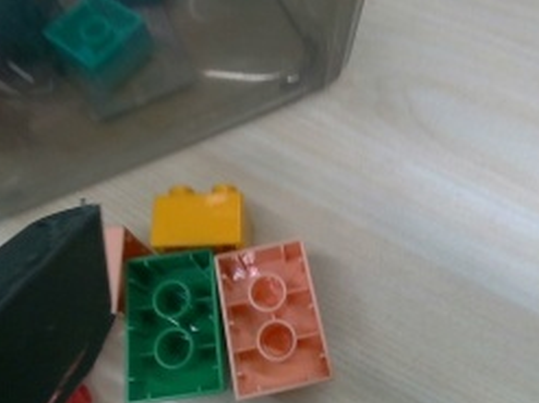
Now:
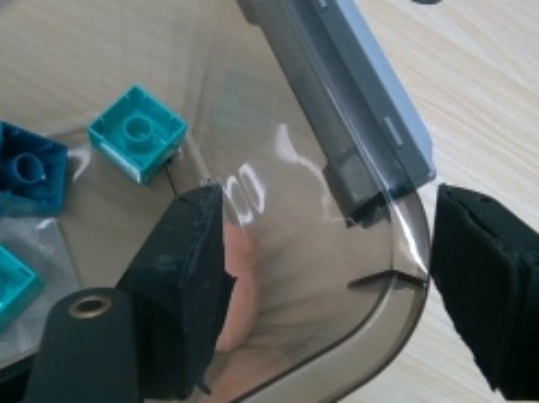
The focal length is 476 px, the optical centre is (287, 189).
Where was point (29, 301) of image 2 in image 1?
[142, 60]
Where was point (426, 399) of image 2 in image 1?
out of view
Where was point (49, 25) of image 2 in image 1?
out of view
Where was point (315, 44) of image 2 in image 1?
out of view
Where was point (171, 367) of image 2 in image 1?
on the gripper
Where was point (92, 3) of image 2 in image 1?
out of view
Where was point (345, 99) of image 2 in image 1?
out of view
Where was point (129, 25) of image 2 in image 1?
out of view
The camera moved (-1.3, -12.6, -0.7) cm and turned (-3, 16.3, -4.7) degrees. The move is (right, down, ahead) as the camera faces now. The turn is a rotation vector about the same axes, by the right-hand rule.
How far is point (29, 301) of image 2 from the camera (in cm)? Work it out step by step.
Same point in image 1: (142, 60)
Lens distortion: small
Without the rotation = (142, 60) rotated by (3, -16.3, 4.7) degrees = (-14, -7)
Disparity in y = -7 - 301 = -308 px
Pixels from centre = -7 - 189 = -196 px
Depth = (focal length × move down - pixels from centre × move ahead) / disparity = (476 × (-12.6) - (-196) × (-0.7)) / (-308) = (-5997.6 - 137.2) / (-308) = -6134.8 / (-308) = 19.9 cm
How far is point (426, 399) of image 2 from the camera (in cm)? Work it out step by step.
Same point in image 1: out of view, so can't triangulate
Depth by eye ≈ 23.3 cm
